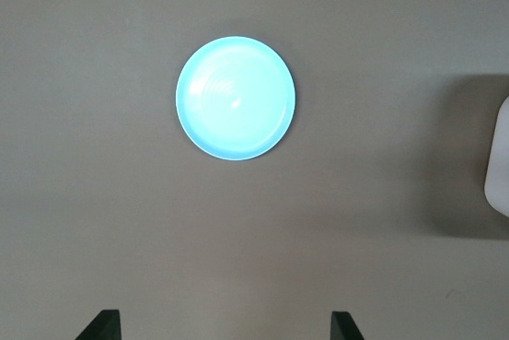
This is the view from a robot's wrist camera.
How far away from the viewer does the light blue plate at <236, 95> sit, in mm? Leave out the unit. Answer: 565
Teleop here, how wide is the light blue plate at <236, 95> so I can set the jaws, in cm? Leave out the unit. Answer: 18.7
